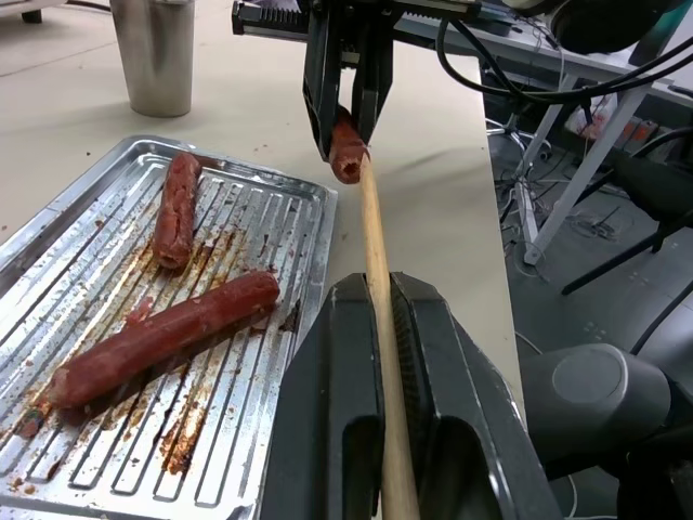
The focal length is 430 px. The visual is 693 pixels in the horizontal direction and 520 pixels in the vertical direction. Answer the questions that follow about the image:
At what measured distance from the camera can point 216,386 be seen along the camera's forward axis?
0.548ft

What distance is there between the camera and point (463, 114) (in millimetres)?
488

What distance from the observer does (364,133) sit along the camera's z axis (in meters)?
0.197

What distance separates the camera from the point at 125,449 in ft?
0.467

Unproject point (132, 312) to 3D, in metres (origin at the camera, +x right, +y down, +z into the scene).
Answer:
(-0.094, 0.022, 0.187)

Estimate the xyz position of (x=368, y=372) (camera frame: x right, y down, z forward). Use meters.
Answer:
(0.003, 0.016, 0.065)

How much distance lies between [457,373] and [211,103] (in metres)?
0.383

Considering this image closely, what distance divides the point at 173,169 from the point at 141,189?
0.073ft

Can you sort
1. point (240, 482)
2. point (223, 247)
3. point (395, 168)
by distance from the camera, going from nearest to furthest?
point (240, 482) < point (223, 247) < point (395, 168)

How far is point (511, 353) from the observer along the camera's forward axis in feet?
0.716

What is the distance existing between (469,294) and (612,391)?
0.192m

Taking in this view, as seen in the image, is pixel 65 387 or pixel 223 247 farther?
pixel 223 247

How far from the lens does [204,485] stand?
139mm

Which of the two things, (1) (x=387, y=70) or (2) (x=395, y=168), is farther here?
(2) (x=395, y=168)

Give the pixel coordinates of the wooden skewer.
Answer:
(375, 285)

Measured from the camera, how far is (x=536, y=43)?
1.324 m

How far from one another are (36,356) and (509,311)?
0.227 m

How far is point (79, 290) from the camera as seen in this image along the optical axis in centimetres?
18.9
